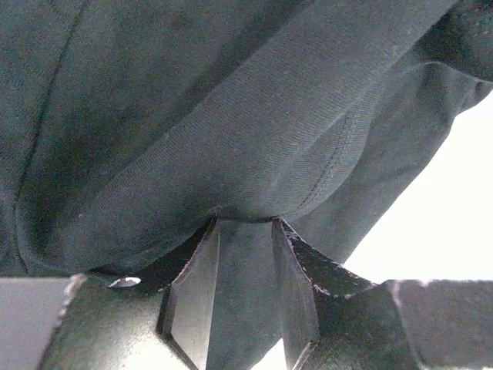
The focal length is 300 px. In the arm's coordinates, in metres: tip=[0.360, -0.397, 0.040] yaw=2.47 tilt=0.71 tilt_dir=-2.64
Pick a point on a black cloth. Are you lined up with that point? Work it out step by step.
Black cloth: pixel (155, 117)
Where the gripper would land if lowered straight down: (244, 224)
Offset right in the picture ≈ -0.040 m
Offset up in the picture ≈ 0.052 m
Picture right, in the arm's axes = (cos(yaw), sin(yaw)) = (cos(2.47), sin(2.47)) = (-0.783, 0.622)
Picture up, in the arm's axes = (-sin(yaw), cos(yaw)) = (-0.622, -0.783)
Move = offset right * picture right + offset up * picture up = -0.040 * (-0.783, 0.622) + 0.052 * (-0.622, -0.783) = (-0.001, -0.066) m
Target = tip + move = (0.360, -0.397) + (-0.001, -0.066) = (0.359, -0.463) m
Distance to move = sqrt((-0.001)^2 + (-0.066)^2) = 0.066 m
Lined up (within 0.02 m)? 0.066 >= 0.02, so no
